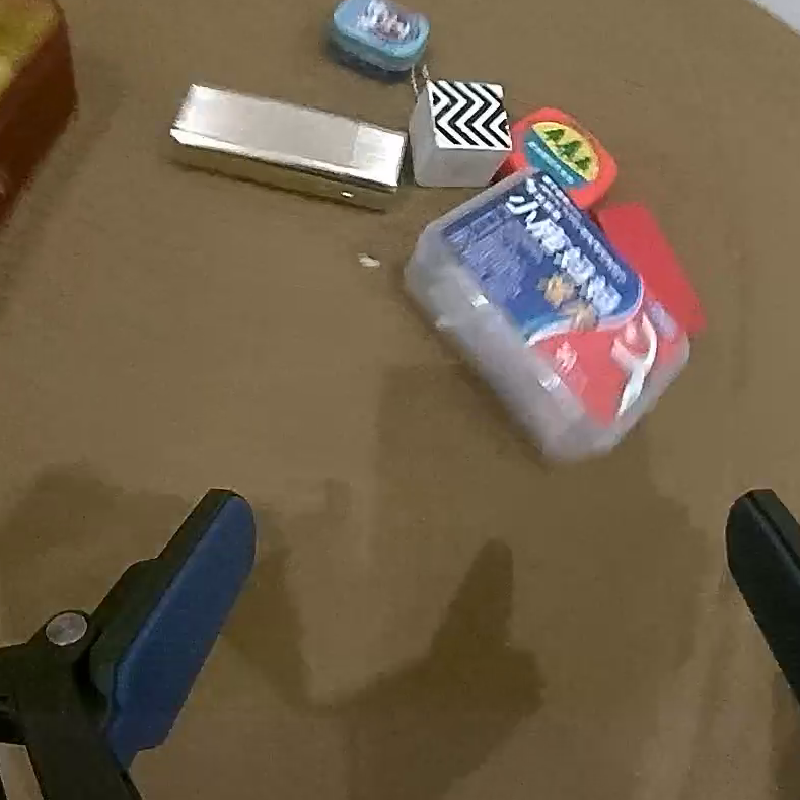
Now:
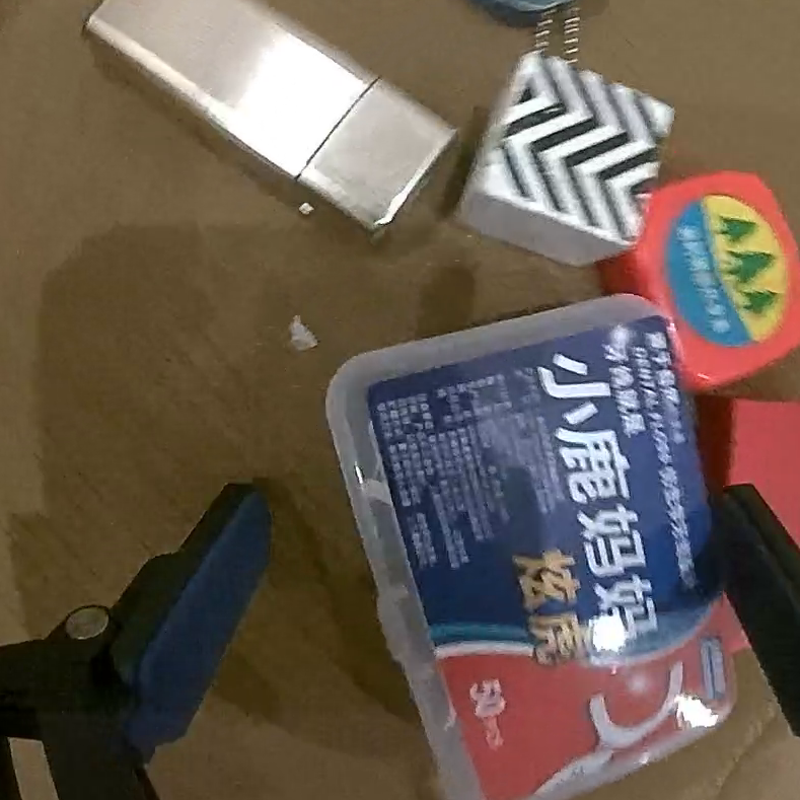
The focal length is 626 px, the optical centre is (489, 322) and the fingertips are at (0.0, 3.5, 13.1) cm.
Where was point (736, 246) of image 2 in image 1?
[559, 142]
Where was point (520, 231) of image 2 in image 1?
[454, 170]
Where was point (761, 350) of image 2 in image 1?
[596, 184]
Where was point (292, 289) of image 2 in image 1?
[354, 242]
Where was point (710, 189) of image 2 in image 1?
[534, 120]
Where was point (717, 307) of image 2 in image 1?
[564, 172]
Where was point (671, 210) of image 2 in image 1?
[521, 134]
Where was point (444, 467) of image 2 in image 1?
[490, 253]
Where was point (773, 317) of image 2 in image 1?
[593, 168]
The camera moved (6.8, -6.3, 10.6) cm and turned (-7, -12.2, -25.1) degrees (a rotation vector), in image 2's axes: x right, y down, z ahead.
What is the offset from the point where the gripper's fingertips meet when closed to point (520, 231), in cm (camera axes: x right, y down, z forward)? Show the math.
In image 1: (454, 170)
Lens distortion: small
With the camera's turn undone = (454, 170) rotated by (7, 12.2, 25.1) degrees = (675, 113)
Disparity in x = 675 − 520 = 155 px
Pixels from centre = 675 − 489 = 186 px
Depth = (focal length × move right − pixels from centre × move ahead) / disparity = (626 × 6.8 − 186 × 10.6) / 155 = (4256.8 − 1971.6) / 155 = 2285.2 / 155 = 14.7 cm
Right of the camera = (x − centre x) × depth / focal length = (520 − 489) × 14.7 / 626 = 0.7 cm
Down from the camera = (y − centre y) × depth / focal length = (231 − 322) × 14.7 / 626 = -2.1 cm
From the fingertips = (right, down, depth) − fingertips = (0.7, -2.1, 14.7) − (0.0, 3.5, 13.1) = (0.7, -5.6, 1.6) cm
Between the fingers? no
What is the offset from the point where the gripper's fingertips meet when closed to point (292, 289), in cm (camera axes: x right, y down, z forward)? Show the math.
In image 1: (354, 242)
Lens distortion: small
With the camera's turn undone = (354, 242) rotated by (7, 12.2, 25.1) degrees = (547, 145)
Disparity in x = 547 − 292 = 255 px
Pixels from centre = 547 − 489 = 58 px
Depth = (focal length × move right − pixels from centre × move ahead) / disparity = (626 × 6.8 − 58 × 10.6) / 255 = (4256.8 − 614.8) / 255 = 3642 / 255 = 14.3 cm
Right of the camera ≈ -4.7 cm
Down from the camera ≈ -0.8 cm
From the fingertips = (right, down, depth) − fingertips = (-4.7, -0.8, 14.3) − (0.0, 3.5, 13.1) = (-4.7, -4.3, 1.2) cm
Between the fingers? no
